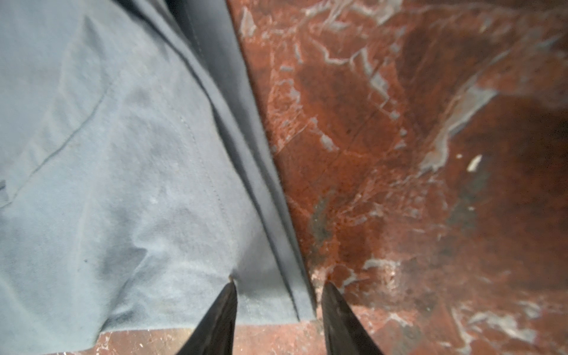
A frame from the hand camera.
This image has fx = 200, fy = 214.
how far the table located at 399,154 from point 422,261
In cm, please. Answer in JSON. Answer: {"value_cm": 4.4}
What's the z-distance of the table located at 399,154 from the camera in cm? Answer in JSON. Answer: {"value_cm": 7.5}
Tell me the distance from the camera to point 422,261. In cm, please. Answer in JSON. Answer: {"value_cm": 8.2}
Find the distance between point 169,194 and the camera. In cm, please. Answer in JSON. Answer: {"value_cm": 9.3}
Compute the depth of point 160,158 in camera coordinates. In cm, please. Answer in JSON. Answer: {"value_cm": 8.6}
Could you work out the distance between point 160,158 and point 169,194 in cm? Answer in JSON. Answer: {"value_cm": 1.6}
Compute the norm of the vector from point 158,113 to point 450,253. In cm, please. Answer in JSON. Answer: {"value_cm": 12.8}
